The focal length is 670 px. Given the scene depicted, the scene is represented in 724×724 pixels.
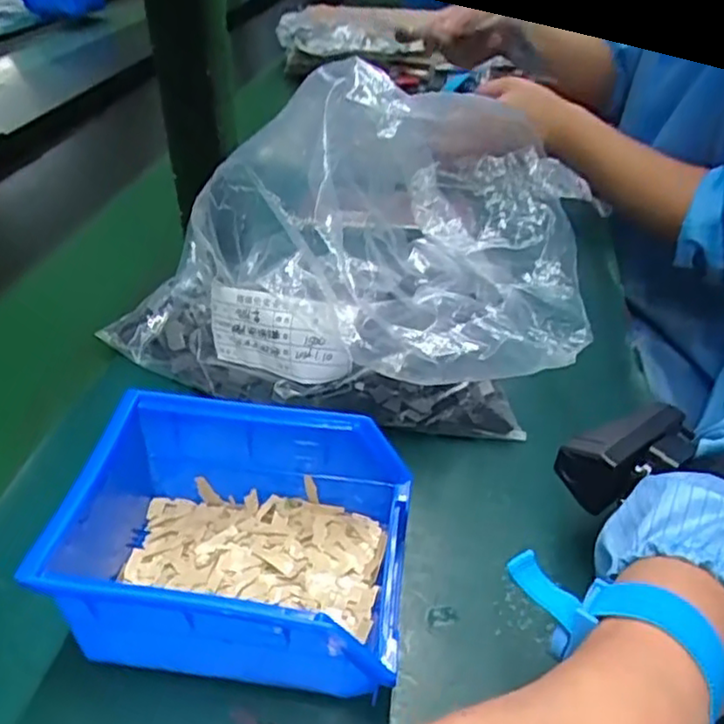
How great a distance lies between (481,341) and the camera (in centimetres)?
33.5

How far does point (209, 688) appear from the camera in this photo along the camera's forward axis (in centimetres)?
28.1

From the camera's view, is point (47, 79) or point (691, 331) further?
point (47, 79)

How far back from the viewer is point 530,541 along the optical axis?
351mm

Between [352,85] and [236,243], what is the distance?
11.1 cm

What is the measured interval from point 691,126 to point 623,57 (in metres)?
0.128

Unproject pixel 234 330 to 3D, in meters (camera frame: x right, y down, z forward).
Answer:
(-0.078, -0.019, 0.407)

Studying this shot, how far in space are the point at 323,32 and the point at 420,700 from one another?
1.079 meters

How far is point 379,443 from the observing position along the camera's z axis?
320 millimetres

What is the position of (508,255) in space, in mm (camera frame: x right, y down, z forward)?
(94, -68, 429)

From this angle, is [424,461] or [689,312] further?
[689,312]

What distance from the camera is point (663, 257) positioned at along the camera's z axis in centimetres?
69.3

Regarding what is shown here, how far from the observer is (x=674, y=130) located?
24.76 inches

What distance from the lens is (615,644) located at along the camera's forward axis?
202 mm

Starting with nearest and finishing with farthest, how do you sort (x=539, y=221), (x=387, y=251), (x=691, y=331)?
(x=387, y=251) < (x=539, y=221) < (x=691, y=331)

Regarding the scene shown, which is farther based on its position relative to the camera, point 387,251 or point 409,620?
point 387,251

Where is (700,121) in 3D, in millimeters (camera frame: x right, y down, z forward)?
(315, -224, 627)

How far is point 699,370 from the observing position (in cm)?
69.2

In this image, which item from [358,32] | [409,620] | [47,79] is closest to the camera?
[409,620]

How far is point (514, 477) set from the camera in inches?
15.27

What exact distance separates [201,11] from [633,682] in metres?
0.445

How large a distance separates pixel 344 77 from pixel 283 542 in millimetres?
245

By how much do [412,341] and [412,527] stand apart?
0.097 meters
